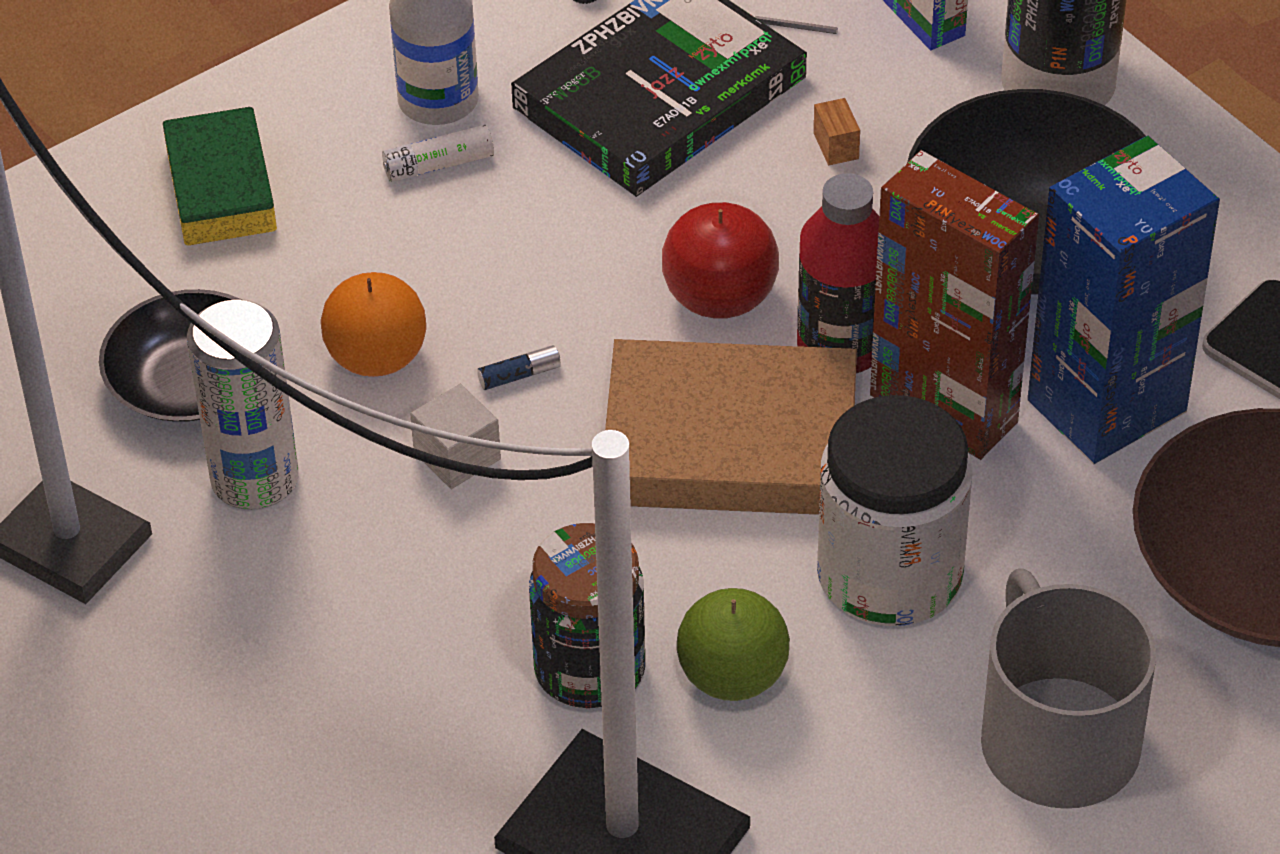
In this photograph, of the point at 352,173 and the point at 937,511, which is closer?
the point at 937,511

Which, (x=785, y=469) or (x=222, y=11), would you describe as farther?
(x=222, y=11)

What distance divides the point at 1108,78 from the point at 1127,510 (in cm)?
34.7

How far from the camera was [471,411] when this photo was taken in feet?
6.897

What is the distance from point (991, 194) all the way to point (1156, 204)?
9.3cm

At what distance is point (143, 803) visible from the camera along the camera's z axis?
1965 millimetres

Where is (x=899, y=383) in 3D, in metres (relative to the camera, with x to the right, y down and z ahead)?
(0.156, -0.026, 2.127)

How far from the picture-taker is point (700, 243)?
2.155 meters

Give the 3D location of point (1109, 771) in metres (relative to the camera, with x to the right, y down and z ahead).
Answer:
(0.258, 0.189, 1.937)

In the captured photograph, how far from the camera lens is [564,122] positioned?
2285mm

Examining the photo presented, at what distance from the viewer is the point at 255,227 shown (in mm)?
2246

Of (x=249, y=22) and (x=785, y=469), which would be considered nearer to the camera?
(x=785, y=469)

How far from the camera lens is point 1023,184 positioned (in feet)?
7.424

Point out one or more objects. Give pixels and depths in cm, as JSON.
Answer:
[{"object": "box", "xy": [1121, 297], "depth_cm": 200.9}]

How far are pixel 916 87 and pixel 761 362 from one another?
0.954 feet

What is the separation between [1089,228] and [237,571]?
53.5cm

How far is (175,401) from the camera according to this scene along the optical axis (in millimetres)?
2156

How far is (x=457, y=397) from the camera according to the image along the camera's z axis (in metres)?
2.110
